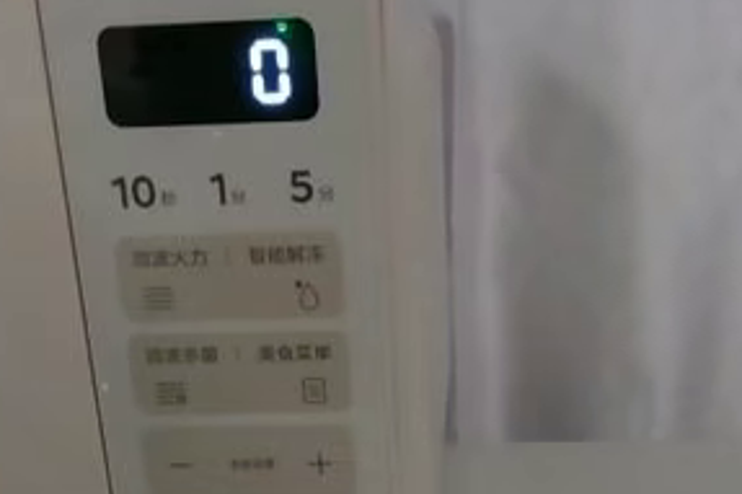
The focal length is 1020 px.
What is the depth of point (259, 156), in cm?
25.1
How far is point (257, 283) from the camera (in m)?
0.263
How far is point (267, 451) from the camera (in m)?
0.279
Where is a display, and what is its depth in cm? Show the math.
Position in the image: (236, 68)
Edge pixels: (102, 78), (317, 68)
Size in pixels = sqrt((317 - 102)^2 + (78 - 68)^2) = 215 px
True size ≈ 5.2 cm
Depth = focal length * true size / size in pixels = 1020 * 5.2 / 215 = 24.7 cm
